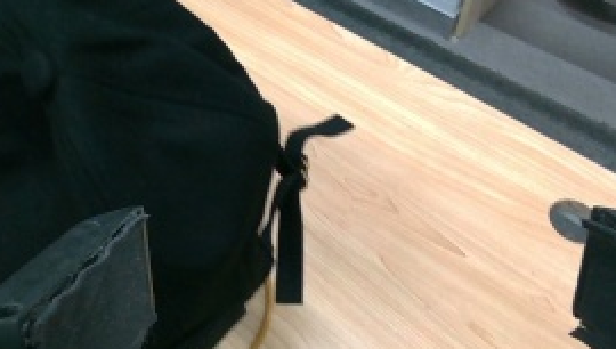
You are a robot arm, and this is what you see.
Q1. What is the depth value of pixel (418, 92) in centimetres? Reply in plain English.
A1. Relative to the camera, pixel (418, 92) sits at a depth of 56.3 cm.

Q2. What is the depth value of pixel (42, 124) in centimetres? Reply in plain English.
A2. Relative to the camera, pixel (42, 124) sits at a depth of 20.9 cm.

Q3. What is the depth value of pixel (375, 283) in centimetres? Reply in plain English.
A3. Relative to the camera, pixel (375, 283) sits at a depth of 41.0 cm.

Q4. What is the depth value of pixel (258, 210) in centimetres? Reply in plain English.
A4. Relative to the camera, pixel (258, 210) sits at a depth of 23.3 cm.

